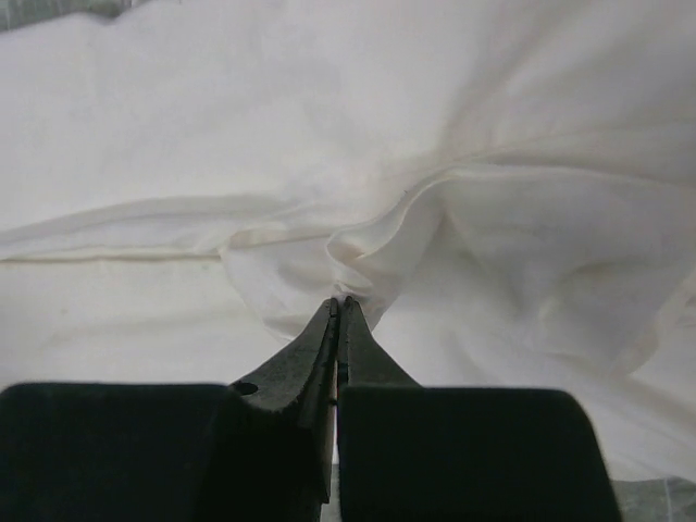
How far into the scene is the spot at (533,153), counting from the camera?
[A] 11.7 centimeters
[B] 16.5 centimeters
B
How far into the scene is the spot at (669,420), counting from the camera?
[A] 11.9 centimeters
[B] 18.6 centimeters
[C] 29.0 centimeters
B
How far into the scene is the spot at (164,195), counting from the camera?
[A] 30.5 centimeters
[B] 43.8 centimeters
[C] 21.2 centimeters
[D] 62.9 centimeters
C
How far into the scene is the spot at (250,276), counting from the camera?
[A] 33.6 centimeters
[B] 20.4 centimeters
B
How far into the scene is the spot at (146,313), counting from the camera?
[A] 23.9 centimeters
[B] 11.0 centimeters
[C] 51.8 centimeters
A
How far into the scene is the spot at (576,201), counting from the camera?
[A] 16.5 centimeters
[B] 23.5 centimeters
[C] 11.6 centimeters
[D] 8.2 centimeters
A
